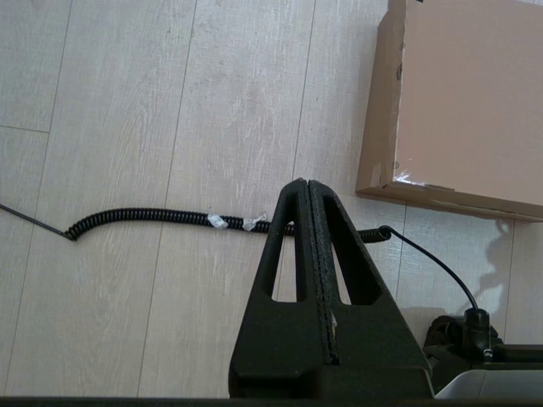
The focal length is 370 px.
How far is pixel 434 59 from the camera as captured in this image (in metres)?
0.516

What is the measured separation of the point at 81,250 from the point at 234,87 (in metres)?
0.377

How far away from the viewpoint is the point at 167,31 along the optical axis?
0.604 metres

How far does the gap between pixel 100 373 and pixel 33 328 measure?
0.438 ft

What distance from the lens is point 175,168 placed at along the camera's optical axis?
2.030 ft

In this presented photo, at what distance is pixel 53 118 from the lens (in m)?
0.601

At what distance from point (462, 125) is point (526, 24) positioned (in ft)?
0.602

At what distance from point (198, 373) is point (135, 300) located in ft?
0.533

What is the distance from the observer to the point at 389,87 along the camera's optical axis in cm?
54.0

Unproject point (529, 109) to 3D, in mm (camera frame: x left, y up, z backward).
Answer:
(-372, 135, -520)

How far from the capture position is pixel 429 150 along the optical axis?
498 millimetres

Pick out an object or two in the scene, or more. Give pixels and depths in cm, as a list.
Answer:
- shoebox [501, 101]: 52.0 cm

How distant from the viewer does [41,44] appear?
588 mm

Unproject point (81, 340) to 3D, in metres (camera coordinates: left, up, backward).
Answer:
(0.319, -0.229, -0.600)

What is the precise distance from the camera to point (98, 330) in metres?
0.602
